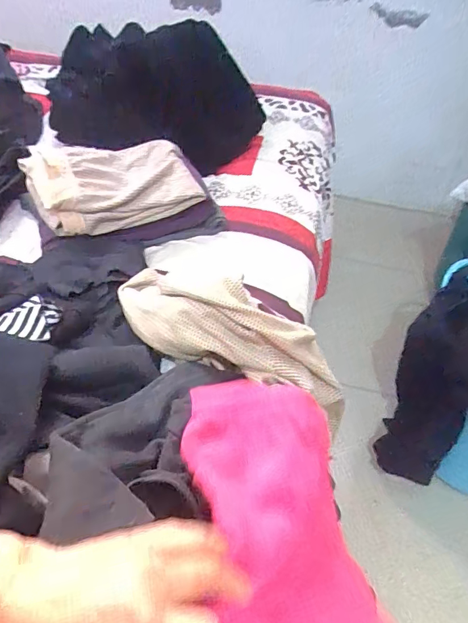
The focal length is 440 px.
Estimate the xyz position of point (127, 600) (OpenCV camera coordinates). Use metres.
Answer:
(-0.061, 0.165, 0.253)

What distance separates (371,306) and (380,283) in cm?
10.1

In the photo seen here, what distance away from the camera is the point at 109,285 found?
68.6cm

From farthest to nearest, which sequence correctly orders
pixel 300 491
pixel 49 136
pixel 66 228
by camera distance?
pixel 49 136
pixel 66 228
pixel 300 491

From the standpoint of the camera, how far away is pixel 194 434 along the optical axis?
0.42 metres

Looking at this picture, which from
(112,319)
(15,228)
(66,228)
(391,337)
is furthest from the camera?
(391,337)

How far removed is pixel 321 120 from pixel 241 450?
1.06 m

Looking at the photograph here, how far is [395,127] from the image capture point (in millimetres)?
1659

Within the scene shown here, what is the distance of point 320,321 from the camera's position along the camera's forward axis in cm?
136.9

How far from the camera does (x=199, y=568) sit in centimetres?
28.4

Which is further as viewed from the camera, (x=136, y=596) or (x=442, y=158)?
(x=442, y=158)

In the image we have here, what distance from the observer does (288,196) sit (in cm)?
97.8

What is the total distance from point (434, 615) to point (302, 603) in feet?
2.14

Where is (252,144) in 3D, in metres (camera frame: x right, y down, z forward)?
(0.046, -0.419, 1.108)

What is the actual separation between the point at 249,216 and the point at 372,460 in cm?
62.3

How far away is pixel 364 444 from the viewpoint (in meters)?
1.04

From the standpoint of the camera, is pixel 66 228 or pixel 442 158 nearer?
pixel 66 228

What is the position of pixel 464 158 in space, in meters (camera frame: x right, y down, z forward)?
(0.893, -0.592, 1.711)

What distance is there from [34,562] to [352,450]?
87.3cm

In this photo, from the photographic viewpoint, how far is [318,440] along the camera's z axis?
18.42 inches

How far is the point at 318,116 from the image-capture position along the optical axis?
1227 mm

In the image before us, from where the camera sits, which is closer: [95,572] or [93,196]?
[95,572]

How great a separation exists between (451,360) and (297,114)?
0.75 meters
